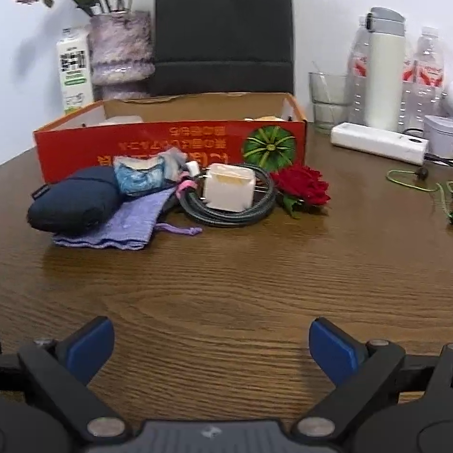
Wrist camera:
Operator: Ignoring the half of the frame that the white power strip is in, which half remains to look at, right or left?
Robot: Left
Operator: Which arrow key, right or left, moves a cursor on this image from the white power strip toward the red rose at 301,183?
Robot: Left
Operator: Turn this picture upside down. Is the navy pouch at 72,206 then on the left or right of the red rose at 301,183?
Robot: Right
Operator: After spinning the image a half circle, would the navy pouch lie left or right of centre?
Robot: Right
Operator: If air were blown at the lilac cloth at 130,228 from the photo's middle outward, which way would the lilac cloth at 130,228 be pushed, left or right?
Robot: Left
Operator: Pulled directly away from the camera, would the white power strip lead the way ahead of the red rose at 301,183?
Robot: Yes
